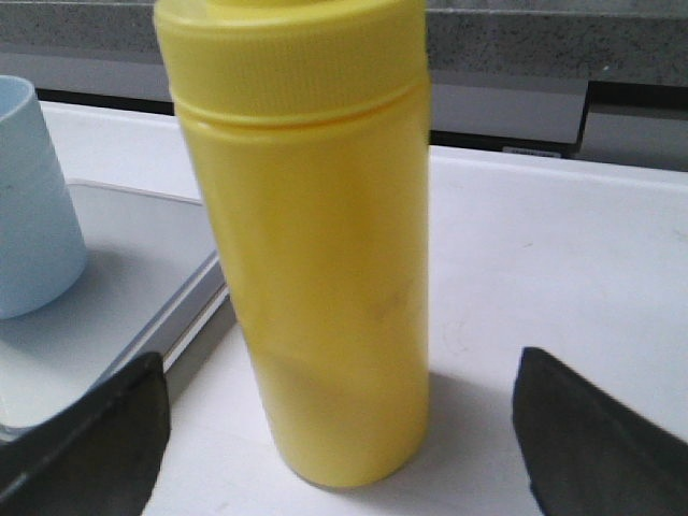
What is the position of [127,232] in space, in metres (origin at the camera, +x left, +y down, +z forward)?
(0.109, -0.007, 0.272)

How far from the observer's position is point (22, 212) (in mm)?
203

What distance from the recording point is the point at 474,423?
0.21m

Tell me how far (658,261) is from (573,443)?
0.721ft

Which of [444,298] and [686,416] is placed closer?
[686,416]

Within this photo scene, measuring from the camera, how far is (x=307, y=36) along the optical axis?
9.7cm

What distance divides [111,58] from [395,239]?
434mm

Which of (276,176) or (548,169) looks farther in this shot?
(548,169)

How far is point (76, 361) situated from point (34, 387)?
0.02 metres

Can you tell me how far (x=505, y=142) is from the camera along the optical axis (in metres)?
0.38

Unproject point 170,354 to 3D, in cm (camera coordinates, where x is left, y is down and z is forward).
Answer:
(7.2, 4.6, 22.6)

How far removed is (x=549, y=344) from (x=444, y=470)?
7.9cm

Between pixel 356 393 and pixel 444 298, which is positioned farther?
pixel 444 298

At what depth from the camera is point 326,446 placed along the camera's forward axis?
17.2cm

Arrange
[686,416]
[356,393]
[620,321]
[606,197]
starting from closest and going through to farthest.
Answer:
[356,393] → [686,416] → [620,321] → [606,197]

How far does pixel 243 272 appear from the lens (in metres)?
0.13

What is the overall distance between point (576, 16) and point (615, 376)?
201 mm

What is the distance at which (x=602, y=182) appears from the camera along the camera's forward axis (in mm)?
335

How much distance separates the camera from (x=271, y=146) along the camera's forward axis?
10.7 centimetres

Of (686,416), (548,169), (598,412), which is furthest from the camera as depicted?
(548,169)

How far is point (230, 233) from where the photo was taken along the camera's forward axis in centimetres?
12.7

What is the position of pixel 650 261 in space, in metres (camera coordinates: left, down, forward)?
(-0.158, 0.008, 0.273)

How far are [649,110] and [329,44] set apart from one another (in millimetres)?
305
